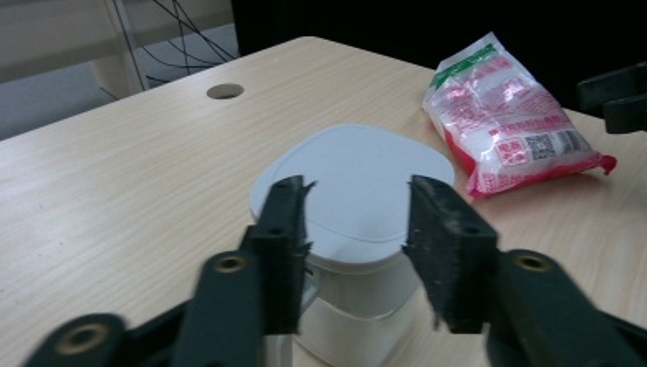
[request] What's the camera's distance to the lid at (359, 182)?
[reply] About 15.5 centimetres.
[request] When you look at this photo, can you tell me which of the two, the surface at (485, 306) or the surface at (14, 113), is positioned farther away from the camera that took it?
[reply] The surface at (14, 113).
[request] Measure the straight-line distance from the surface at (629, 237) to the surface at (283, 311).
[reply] About 32.3 centimetres.
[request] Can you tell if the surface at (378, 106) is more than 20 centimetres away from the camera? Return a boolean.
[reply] True
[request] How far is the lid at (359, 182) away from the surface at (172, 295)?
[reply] About 15.8 centimetres.
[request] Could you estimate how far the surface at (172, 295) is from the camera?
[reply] About 23.6 centimetres.
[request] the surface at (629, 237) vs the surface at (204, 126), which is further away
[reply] The surface at (204, 126).
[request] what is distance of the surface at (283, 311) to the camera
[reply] About 8.0 centimetres.
